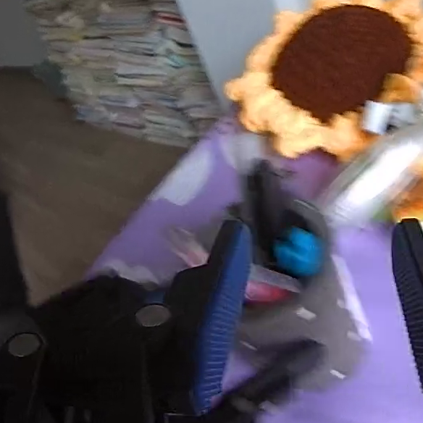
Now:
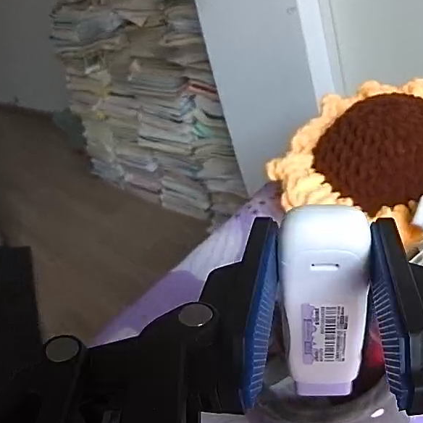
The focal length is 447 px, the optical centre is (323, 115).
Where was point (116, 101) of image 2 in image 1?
[90, 44]
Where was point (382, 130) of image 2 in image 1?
[332, 42]
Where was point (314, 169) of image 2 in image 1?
[272, 85]
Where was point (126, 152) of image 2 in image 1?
[106, 92]
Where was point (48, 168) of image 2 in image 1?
[34, 121]
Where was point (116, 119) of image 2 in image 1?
[93, 62]
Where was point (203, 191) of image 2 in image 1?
[185, 120]
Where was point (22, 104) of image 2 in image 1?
[0, 64]
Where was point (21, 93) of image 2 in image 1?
out of view
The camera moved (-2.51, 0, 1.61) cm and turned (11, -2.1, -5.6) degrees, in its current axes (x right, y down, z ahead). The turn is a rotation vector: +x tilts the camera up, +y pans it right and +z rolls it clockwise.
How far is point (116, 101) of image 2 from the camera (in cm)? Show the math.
Same point in image 1: (90, 44)
Lens distortion: too large to triangulate
Depth ≈ 129.8 cm
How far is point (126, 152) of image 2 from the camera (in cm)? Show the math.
Same point in image 1: (106, 92)
Lens distortion: too large to triangulate
Depth ≈ 137.9 cm
